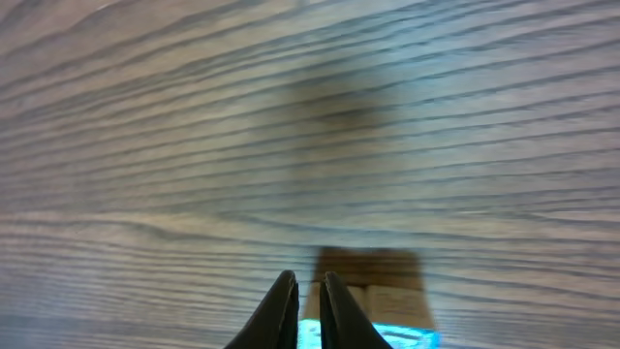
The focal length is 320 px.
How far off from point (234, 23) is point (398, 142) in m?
0.096

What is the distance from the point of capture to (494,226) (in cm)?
14.8

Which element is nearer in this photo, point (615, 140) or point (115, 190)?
point (615, 140)

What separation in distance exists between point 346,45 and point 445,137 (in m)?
0.062

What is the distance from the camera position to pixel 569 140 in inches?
5.34

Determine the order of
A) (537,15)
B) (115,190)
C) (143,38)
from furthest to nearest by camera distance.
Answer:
(115,190) > (143,38) > (537,15)

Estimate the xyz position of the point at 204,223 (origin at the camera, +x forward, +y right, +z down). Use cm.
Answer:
(17.3, -5.6, 2.8)

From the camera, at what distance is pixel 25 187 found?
18.8 cm

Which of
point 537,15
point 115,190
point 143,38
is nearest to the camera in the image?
point 537,15

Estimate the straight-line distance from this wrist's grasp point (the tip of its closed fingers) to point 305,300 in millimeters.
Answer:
82

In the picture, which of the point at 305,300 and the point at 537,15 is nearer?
the point at 537,15

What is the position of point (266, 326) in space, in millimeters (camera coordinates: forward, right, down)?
(62, -8, 30)

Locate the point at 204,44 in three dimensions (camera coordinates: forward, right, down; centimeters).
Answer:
(15.3, -5.0, -6.3)

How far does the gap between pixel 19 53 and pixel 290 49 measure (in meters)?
0.152

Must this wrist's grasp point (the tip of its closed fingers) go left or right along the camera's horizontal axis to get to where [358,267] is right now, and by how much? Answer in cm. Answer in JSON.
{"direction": "right", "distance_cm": 2.7}

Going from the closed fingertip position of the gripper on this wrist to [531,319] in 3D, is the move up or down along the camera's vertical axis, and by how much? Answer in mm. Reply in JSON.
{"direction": "down", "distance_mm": 38}

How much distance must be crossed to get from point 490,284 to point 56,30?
25.9cm

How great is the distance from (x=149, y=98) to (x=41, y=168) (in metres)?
0.085

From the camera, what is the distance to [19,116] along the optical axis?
0.179 meters

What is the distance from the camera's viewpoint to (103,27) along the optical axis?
160 mm

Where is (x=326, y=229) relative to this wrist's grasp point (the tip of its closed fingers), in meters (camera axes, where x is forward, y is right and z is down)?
(0.067, 0.010, -0.006)

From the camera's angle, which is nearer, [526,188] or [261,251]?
[526,188]

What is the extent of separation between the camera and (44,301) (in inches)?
8.05

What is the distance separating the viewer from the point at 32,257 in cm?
19.8

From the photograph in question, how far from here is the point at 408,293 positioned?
0.522 ft

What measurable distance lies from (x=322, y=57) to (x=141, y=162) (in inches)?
4.40

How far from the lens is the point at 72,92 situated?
0.559 ft
